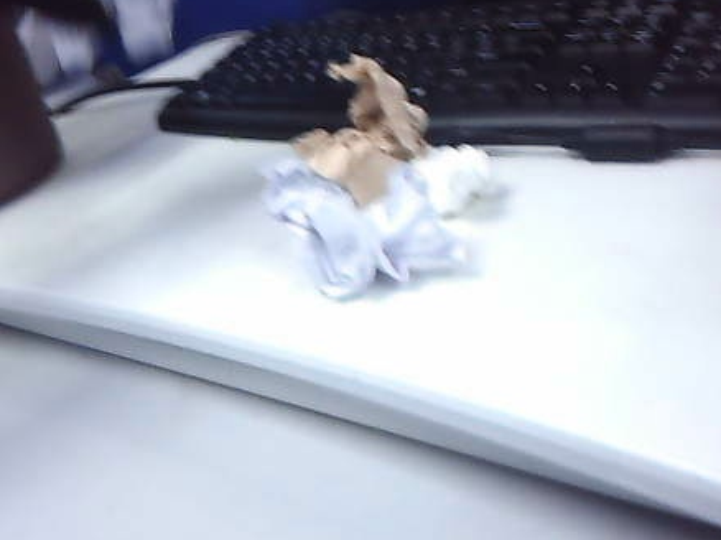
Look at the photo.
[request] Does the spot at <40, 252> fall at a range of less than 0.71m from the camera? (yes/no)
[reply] Yes.
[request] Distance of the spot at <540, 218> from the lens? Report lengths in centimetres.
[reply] Around 34cm.
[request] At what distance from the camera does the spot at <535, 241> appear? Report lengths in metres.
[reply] Around 0.32m.
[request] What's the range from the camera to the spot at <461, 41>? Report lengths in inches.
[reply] Around 19in.
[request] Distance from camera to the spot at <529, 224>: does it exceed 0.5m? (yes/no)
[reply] No.
